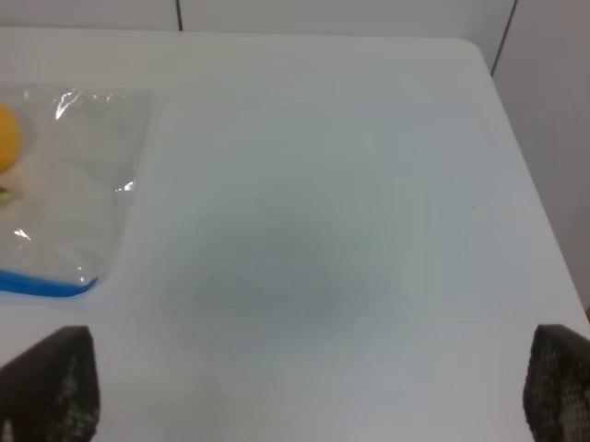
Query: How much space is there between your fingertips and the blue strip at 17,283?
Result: 36.8 cm
